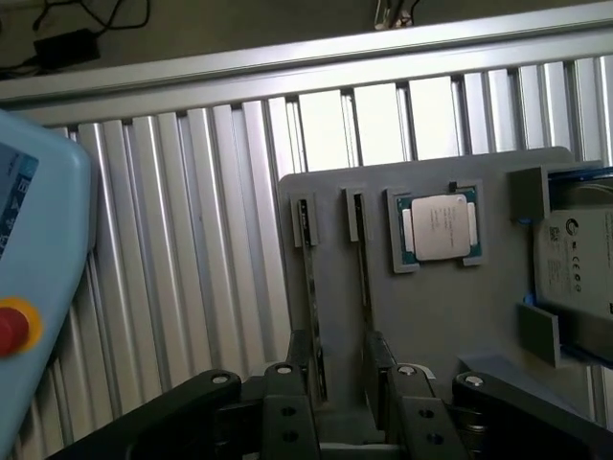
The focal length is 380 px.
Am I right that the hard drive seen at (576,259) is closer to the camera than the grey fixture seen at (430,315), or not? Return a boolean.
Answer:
true
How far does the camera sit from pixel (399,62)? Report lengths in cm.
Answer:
27.0 centimeters
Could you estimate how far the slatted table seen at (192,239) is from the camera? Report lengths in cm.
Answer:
27.7 centimeters
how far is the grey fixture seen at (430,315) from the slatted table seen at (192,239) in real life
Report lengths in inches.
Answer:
7.1 inches
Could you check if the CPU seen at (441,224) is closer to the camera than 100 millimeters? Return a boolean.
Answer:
false
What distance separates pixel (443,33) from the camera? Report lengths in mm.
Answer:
267 millimeters
